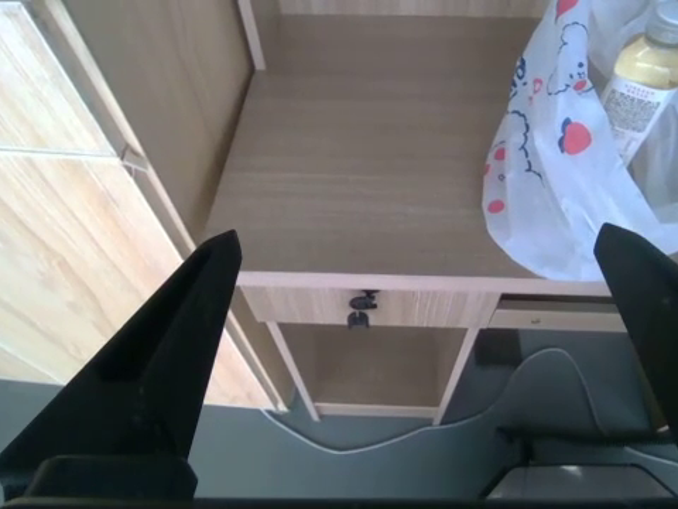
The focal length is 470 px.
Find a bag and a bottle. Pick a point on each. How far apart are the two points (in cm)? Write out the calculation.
Bag: pixel (562, 188), depth: about 39.9 cm
Bottle: pixel (653, 58), depth: about 42.3 cm
Offset across the image: about 15.4 cm
Depth offset = 42.3 - 39.9 = 2.4 cm
Distance = sqrt(offset across the image^2 + depth offset^2) = sqrt(15.4^2 + 2.4^2) = 15.6 cm
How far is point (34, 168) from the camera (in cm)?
42.7
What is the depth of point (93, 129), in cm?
37.7
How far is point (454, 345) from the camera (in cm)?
77.2
